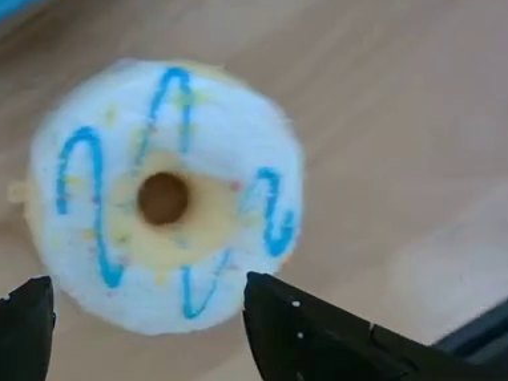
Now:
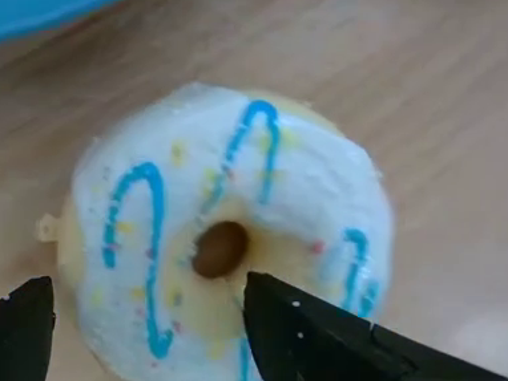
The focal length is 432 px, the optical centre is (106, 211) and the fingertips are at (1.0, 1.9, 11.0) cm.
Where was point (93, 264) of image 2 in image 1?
[50, 213]
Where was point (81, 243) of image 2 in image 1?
[40, 197]
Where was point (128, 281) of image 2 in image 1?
[79, 224]
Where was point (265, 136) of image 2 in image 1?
[180, 95]
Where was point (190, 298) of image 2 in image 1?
[134, 235]
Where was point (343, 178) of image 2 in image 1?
[250, 125]
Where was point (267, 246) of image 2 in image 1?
[197, 190]
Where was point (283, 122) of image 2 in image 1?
[194, 83]
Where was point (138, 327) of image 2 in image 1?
[92, 262]
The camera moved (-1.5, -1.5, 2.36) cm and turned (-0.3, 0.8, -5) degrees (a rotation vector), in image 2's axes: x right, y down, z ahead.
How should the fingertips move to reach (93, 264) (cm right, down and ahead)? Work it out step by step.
Match in image 1: (50, 213)
Lens distortion: small
With the camera's turn undone = (50, 213) rotated by (0.3, -0.8, 5) degrees = (44, 206)
Shift in y = 206 - 264 = -58 px
Pixels from centre = 206 - 211 = -5 px
Depth = (focal length × move down - pixels from centre × move ahead) / shift = (432 × (-1.5) - (-5) × 2.36) / (-58) = (-648 - (-11.8)) / (-58) = -636.2 / (-58) = 11.0 cm
Right of the camera = (x - centre x) × depth / focal length = (93 - 106) × 11.0 / 432 = -0.3 cm
Down from the camera = (y - centre y) × depth / focal length = (264 - 211) × 11.0 / 432 = 1.3 cm
From the fingertips = (right, down, depth) - fingertips = (-0.3, 1.3, 11.0) - (1.0, 1.9, 11.0) = (-1.3, -0.6, 0.0) cm
Between the fingers? yes
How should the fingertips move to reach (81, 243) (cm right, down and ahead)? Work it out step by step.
Match in image 1: (40, 197)
Lens distortion: small
With the camera's turn undone = (40, 197) rotated by (0.3, -0.8, 5) degrees = (35, 189)
Shift in y = 189 - 243 = -54 px
Pixels from centre = 189 - 211 = -22 px
Depth = (focal length × move down - pixels from centre × move ahead) / shift = (432 × (-1.5) - (-22) × 2.36) / (-54) = (-648 - (-51.92)) / (-54) = -596.08 / (-54) = 11.0 cm
Right of the camera = (x - centre x) × depth / focal length = (81 - 106) × 11.0 / 432 = -0.6 cm
Down from the camera = (y - centre y) × depth / focal length = (243 - 211) × 11.0 / 432 = 0.8 cm
From the fingertips = (right, down, depth) - fingertips = (-0.6, 0.8, 11.0) - (1.0, 1.9, 11.0) = (-1.6, -1.1, 0.0) cm
Between the fingers? maybe
